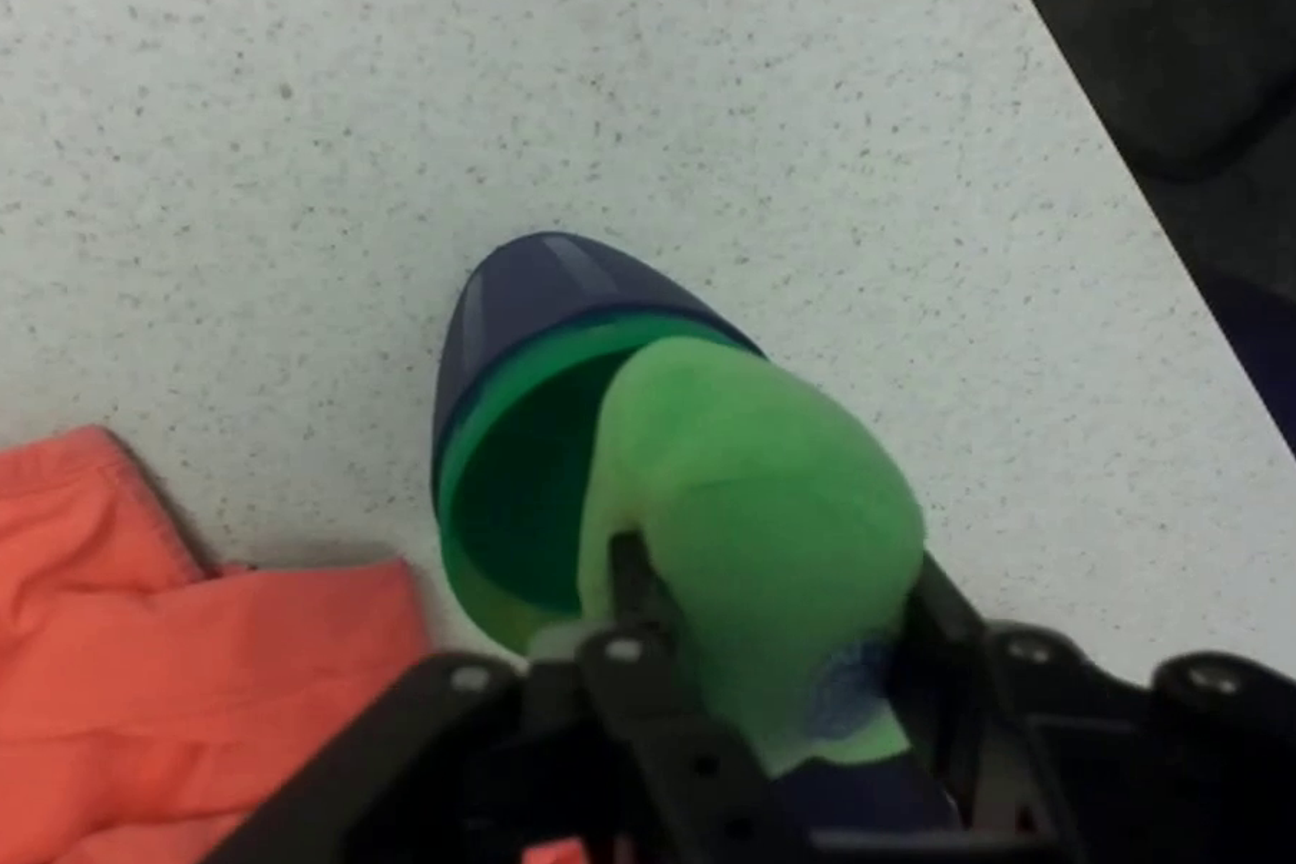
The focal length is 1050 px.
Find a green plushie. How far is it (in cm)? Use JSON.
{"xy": [757, 489], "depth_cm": 15.1}
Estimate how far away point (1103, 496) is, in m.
0.357
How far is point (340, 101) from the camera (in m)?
0.245
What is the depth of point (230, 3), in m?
0.230
